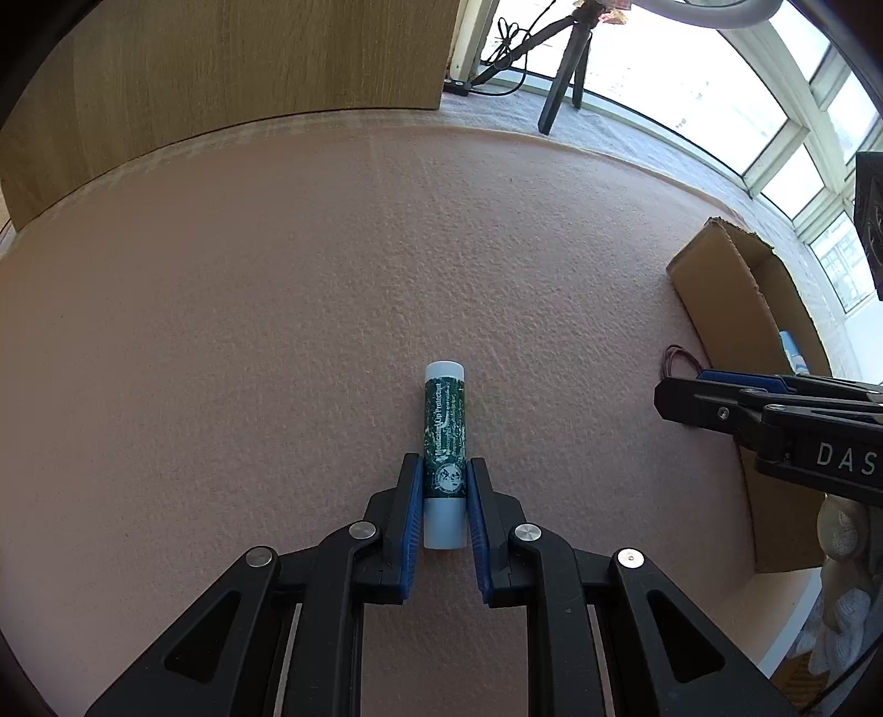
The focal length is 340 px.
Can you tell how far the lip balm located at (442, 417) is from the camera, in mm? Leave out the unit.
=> 123
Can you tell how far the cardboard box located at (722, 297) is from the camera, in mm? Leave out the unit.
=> 168
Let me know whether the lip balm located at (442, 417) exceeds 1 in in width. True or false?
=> False
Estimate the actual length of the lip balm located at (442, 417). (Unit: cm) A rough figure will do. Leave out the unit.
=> 7
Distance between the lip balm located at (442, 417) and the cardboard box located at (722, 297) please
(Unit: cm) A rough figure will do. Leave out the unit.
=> 20
